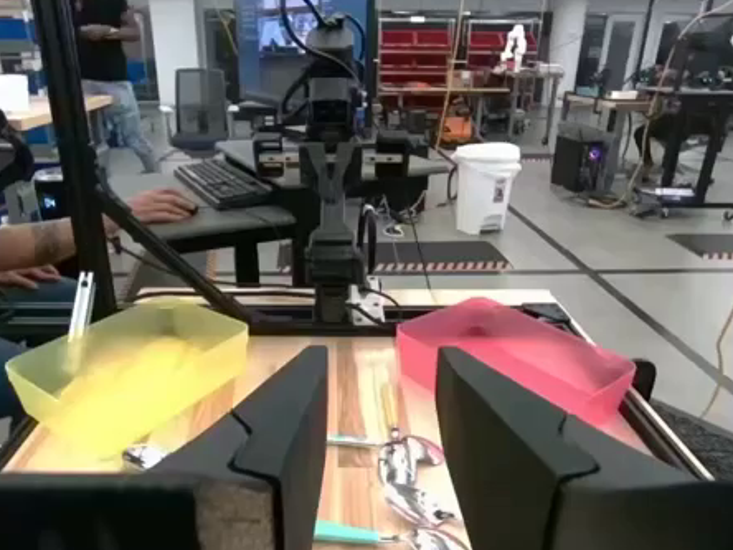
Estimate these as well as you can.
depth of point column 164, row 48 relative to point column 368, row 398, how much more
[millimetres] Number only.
4187

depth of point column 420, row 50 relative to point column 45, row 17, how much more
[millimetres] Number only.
4162

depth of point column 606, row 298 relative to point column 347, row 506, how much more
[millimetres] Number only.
2477

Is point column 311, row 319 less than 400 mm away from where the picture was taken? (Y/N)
N

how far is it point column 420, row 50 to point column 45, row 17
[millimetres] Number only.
4569

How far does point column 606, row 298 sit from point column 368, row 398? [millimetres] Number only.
2654

